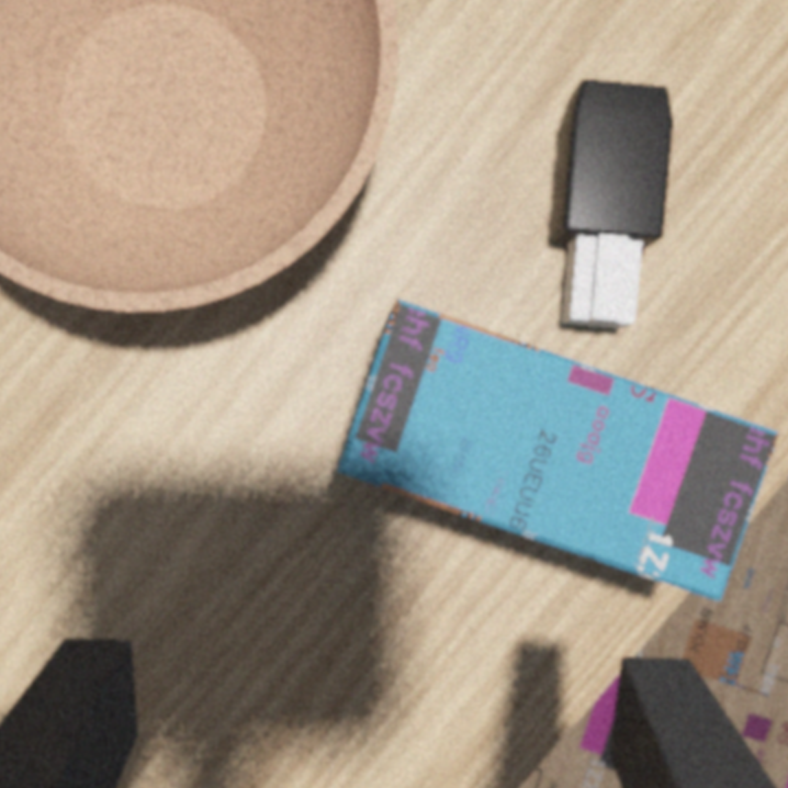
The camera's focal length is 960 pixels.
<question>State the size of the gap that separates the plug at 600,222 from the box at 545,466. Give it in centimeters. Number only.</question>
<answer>1</answer>
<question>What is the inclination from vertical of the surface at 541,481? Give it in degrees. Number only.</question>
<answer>90</answer>
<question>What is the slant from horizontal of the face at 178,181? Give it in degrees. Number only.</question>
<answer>0</answer>
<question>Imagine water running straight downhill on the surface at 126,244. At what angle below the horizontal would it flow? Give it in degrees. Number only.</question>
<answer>48</answer>
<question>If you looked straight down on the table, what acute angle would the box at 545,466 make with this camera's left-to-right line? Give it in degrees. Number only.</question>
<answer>19</answer>
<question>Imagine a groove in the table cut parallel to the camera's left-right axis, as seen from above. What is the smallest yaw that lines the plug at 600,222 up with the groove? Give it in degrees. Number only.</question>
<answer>86</answer>
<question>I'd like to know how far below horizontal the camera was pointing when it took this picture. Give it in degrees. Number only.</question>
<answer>85</answer>
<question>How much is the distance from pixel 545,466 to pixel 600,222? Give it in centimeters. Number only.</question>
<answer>5</answer>
